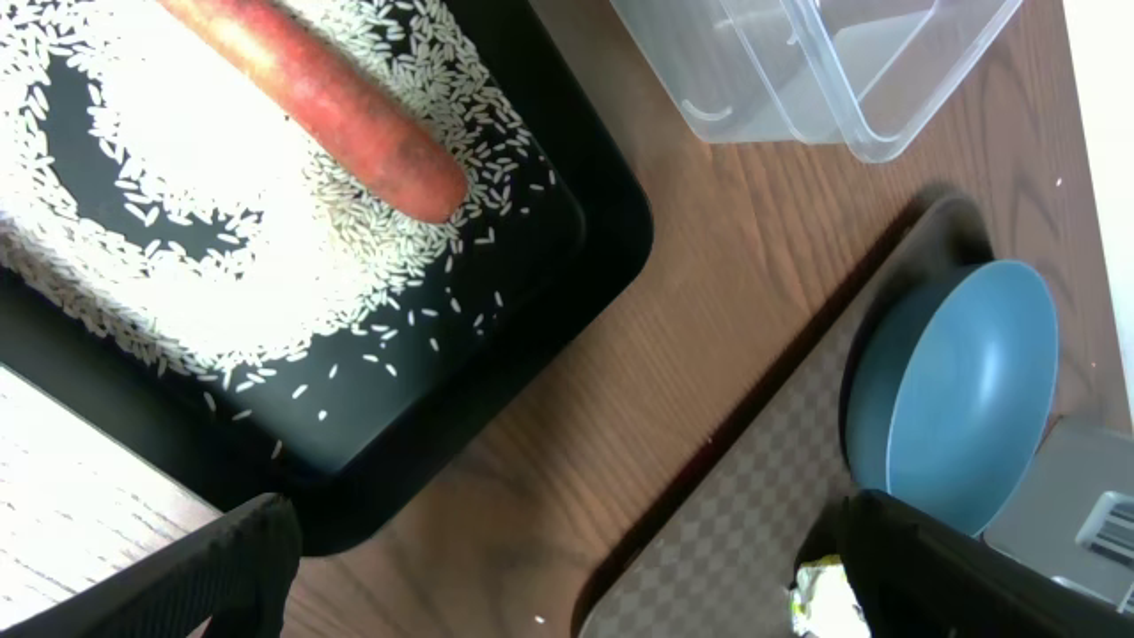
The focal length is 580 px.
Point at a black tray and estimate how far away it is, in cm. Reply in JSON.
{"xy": [551, 266], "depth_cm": 26.0}
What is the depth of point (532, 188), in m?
0.25
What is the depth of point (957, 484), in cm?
42.8
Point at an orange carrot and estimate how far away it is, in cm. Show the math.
Position in the image: (312, 98)
Endpoints: (294, 120), (348, 60)
Size in pixels = √((348 − 294)² + (120 − 60)²) = 81 px
Actual size ≈ 2.7 cm
Depth = focal length × actual size ÷ size in pixels = 580 × 2.7 ÷ 81 = 19.3 cm
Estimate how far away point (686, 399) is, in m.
0.32
